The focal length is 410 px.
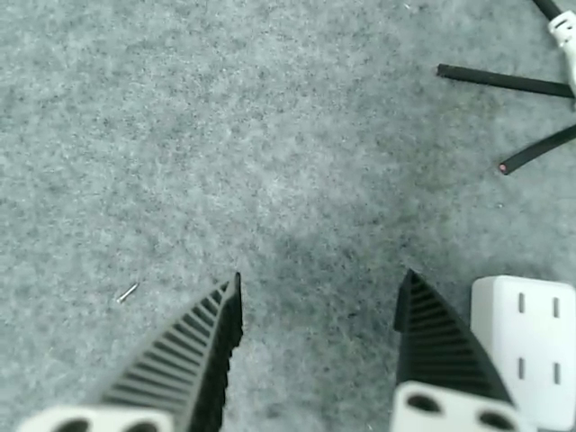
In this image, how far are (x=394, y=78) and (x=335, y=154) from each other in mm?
35

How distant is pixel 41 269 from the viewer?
14.6cm

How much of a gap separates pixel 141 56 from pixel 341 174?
8.7cm

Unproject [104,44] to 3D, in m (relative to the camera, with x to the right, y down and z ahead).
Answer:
(-0.065, -0.063, 0.153)

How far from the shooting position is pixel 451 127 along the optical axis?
14.9cm

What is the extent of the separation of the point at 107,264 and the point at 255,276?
0.173 feet

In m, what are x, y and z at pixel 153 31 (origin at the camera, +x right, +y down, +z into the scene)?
(-0.047, -0.067, 0.152)

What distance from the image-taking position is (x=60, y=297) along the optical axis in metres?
0.146

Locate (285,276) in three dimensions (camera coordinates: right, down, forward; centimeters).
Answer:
(0.2, 2.3, 14.7)

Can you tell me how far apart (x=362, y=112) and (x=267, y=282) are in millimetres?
71

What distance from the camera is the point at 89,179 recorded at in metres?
0.148

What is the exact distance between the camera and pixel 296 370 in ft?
0.485

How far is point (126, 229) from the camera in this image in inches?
5.79

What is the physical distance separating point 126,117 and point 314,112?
7.0cm

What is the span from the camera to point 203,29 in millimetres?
152

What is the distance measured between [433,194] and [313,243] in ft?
0.154

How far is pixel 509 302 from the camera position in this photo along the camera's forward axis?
132 millimetres

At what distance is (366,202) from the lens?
5.86 inches
